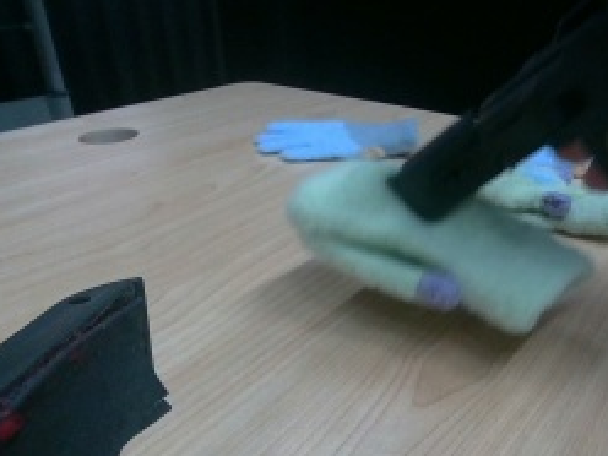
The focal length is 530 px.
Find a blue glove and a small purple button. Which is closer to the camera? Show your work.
Blue glove: pixel (302, 140), depth ≈ 42.9 cm
Small purple button: pixel (437, 288), depth ≈ 19.9 cm
Comparison: 19.9 < 42.9
Answer: small purple button
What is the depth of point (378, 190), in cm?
21.0
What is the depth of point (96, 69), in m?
1.59
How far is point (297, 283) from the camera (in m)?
0.26
